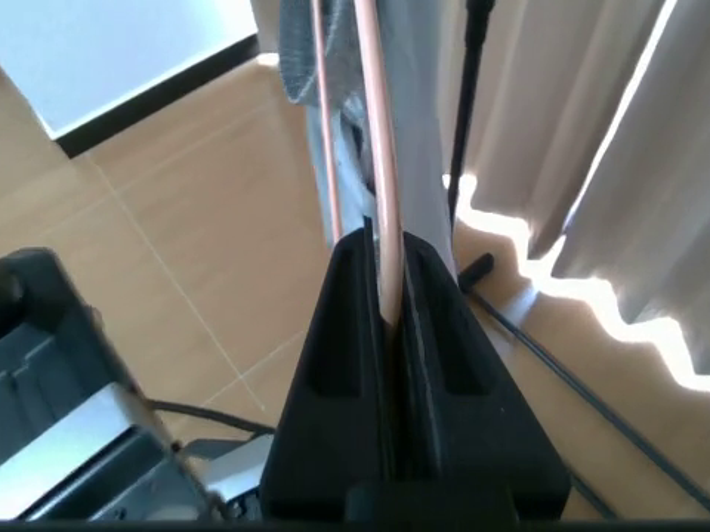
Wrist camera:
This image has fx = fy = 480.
Give the depth of the point at (546, 407) relative to the camera. Use inches. Format: JSON
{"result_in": 41.3}
Given the point at (70, 346) and the point at (178, 390), return the one closer to the camera. Format: JSON
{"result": "point at (70, 346)"}
Let me know the depth of the point at (496, 133). Use inches. Format: JSON
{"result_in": 42.6}
From this vantage point, how far off is the point at (698, 330)? Use inches. Format: JSON
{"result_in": 40.6}
If I'm looking through this camera, how far away is the point at (571, 281)? Use inches. Format: JSON
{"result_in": 45.9}
